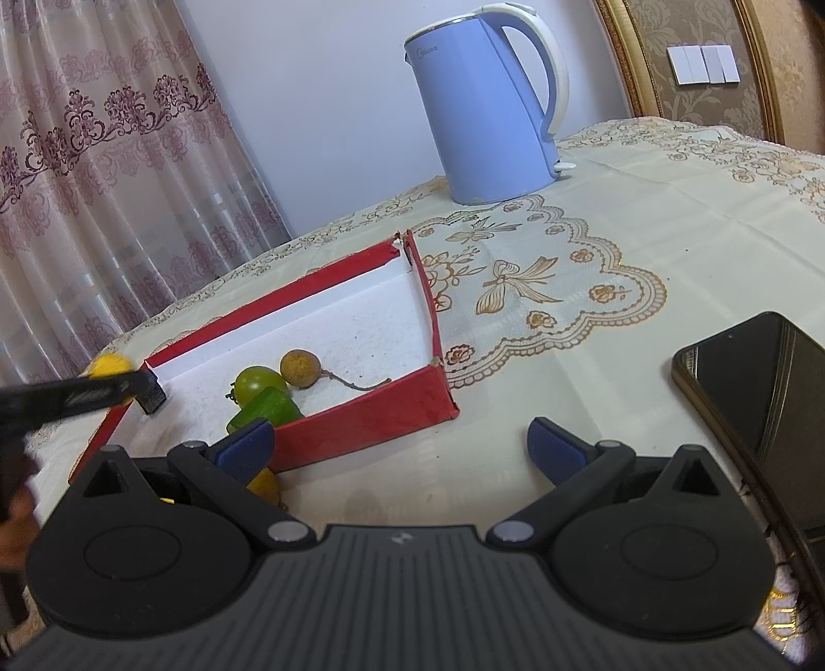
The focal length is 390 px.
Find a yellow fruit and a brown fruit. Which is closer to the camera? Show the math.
Yellow fruit: pixel (266, 485), depth ≈ 16.4 cm
Brown fruit: pixel (299, 367), depth ≈ 24.0 cm
Depths: 16.4 < 24.0
Closer to the camera: yellow fruit
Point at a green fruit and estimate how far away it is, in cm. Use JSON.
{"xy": [258, 382], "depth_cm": 22.7}
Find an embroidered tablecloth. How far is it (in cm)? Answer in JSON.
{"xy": [645, 217], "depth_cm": 26.2}
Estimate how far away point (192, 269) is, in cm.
107.9
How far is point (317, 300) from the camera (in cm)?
34.2
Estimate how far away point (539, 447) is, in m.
0.12
